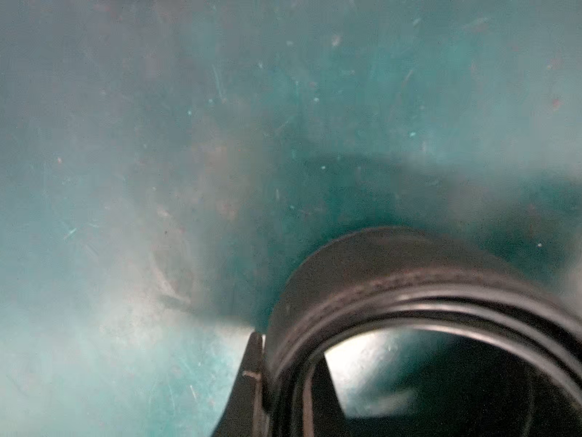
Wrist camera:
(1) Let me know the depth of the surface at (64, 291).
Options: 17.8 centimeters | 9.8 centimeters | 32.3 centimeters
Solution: 9.8 centimeters
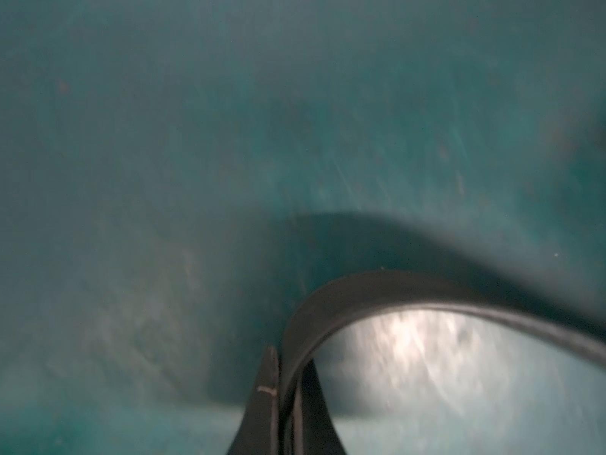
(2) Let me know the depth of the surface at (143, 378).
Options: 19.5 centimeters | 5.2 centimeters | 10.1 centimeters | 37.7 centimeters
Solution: 10.1 centimeters
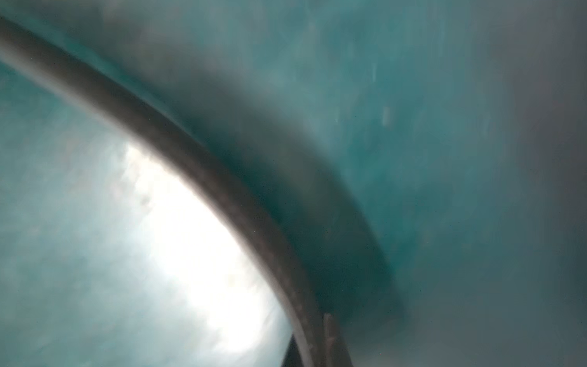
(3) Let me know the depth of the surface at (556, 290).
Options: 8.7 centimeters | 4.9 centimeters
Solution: 8.7 centimeters
